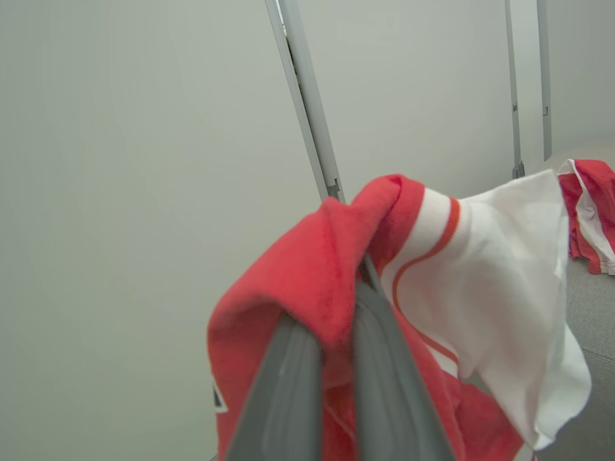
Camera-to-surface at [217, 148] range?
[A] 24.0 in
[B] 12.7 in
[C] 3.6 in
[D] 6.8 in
A

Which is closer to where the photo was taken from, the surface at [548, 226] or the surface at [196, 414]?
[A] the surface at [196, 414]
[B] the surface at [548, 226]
B

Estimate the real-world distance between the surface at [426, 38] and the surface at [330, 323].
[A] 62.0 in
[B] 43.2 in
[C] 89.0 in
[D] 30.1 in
B

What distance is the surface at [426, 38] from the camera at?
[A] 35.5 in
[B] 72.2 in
A

